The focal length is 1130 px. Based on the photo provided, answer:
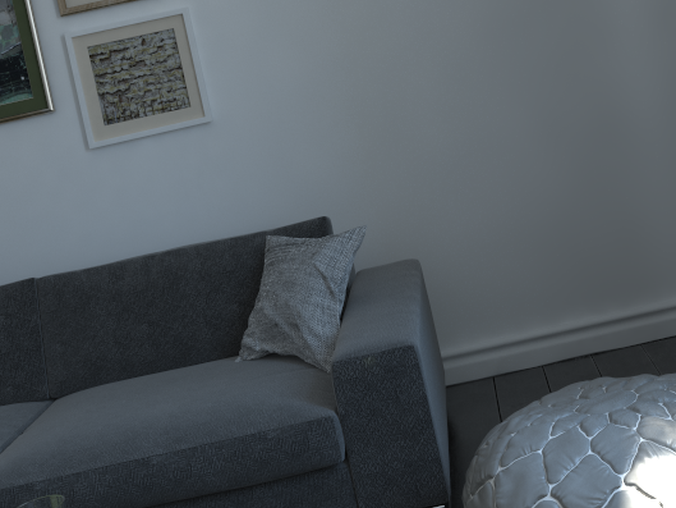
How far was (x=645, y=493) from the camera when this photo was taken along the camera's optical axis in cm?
219

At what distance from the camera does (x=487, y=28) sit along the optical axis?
150 inches

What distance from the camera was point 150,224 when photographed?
4029 millimetres

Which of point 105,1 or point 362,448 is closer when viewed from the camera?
point 362,448

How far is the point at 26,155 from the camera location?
401 centimetres

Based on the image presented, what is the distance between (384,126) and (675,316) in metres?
1.21

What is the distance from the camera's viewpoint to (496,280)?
397 centimetres

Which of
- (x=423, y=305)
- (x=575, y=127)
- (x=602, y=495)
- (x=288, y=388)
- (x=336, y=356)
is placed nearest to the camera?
(x=602, y=495)

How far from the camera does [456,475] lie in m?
3.28

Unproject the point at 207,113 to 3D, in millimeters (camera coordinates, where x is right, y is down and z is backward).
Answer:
(-450, -482, -3912)

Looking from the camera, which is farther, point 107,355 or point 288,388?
point 107,355

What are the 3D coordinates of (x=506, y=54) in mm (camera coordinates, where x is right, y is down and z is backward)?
(579, -678, -3815)

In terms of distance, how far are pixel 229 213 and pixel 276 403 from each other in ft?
3.79

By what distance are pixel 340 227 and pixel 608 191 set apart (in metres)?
0.94

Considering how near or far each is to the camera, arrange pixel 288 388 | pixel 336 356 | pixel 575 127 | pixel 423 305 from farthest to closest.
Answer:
pixel 575 127
pixel 423 305
pixel 288 388
pixel 336 356

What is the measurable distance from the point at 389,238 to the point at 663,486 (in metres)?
1.90

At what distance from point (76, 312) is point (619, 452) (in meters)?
1.98

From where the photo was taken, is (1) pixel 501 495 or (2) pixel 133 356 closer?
(1) pixel 501 495

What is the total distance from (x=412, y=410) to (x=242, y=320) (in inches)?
34.8

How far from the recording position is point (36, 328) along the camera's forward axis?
3.72m

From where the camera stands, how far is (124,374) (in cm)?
366

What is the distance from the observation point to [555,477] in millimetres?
2279

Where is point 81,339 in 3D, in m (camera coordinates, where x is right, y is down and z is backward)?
(-0.79, 0.25, -3.67)
